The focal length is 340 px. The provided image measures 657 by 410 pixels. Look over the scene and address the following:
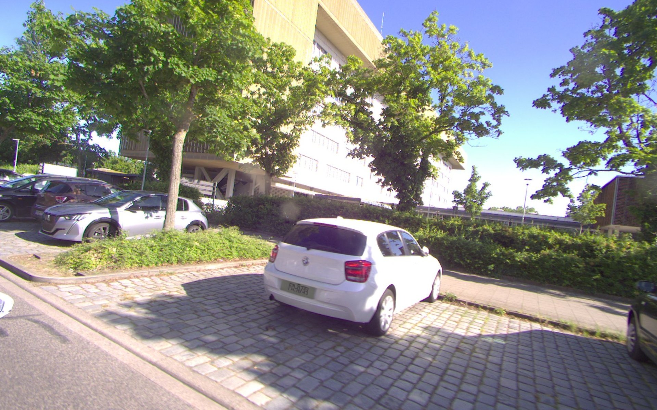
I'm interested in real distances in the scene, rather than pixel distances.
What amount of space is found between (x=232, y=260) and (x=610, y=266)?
9806 millimetres

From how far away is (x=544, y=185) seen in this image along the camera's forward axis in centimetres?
1318

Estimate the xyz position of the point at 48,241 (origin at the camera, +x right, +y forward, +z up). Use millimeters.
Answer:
(-6904, 8272, -635)

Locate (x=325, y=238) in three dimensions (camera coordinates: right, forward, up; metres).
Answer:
(-0.06, 5.00, -0.35)

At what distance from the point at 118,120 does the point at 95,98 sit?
638 mm

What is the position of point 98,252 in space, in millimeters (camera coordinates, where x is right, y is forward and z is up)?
(-4179, 6098, -663)

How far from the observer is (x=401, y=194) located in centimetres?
1408

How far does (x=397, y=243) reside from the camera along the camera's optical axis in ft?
16.4

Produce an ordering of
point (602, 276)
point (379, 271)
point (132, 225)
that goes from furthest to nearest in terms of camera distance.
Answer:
1. point (602, 276)
2. point (132, 225)
3. point (379, 271)

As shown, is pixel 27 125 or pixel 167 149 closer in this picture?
pixel 27 125

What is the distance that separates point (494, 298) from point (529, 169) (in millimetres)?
7867

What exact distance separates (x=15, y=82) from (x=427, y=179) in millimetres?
15802

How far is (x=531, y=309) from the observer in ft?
21.9

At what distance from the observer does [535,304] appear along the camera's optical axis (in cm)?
722

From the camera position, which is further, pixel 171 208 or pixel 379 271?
pixel 171 208

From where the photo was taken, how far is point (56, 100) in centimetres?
1262

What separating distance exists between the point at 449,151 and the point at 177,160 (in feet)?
34.8

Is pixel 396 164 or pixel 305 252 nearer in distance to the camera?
pixel 305 252

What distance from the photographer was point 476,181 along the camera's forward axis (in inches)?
1106

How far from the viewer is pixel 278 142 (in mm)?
16234

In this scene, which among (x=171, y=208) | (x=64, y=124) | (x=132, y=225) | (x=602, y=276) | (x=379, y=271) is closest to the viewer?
(x=379, y=271)

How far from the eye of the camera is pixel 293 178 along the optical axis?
38682 millimetres

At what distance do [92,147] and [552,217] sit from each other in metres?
66.9
